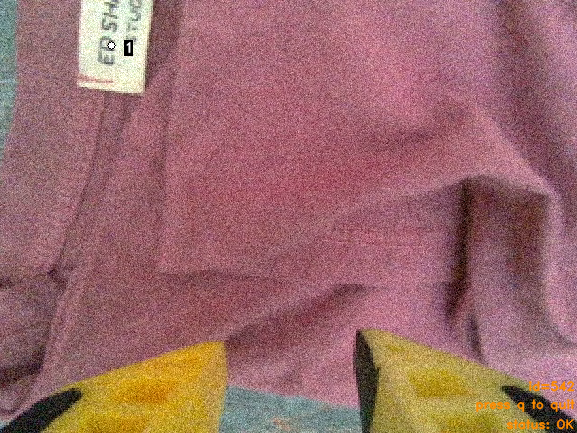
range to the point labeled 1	0.092 meters
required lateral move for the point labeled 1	Left
